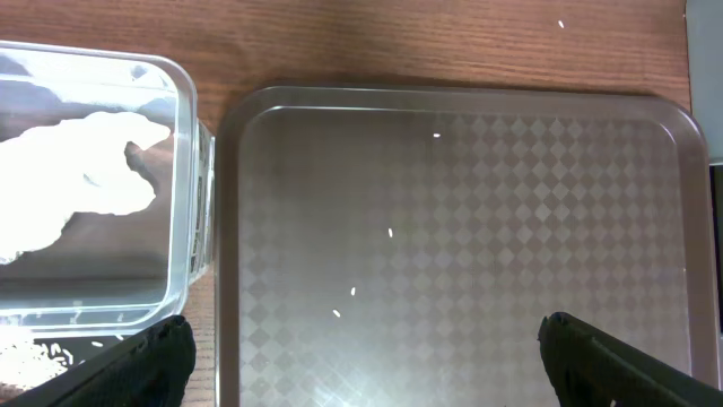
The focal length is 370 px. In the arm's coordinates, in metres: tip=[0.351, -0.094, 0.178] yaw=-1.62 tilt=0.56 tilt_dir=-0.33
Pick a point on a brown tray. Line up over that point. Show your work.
Brown tray: at (441, 214)
Spot straight below the gripper: (320, 267)
Offset right in the picture ~ 0.095 m
Offset up in the picture ~ 0.043 m
Picture right, in the arm's axes = (cos(yaw), sin(yaw)) = (cos(-1.62), sin(-1.62)) = (-0.049, -0.999)
Picture up, in the arm's axes = (-sin(yaw), cos(yaw)) = (0.999, -0.049)
Move = offset right * picture right + offset up * picture up = 0.095 * (-0.049, -0.999) + 0.043 * (0.999, -0.049) = (0.038, -0.097) m
Target = tip + move = (0.351, -0.094) + (0.038, -0.097) = (0.389, -0.191) m
Length of the move = sqrt(0.038**2 + (-0.097)**2) = 0.104 m
Lined up before the move (within 0.02 m)? 0.104 >= 0.02, so no
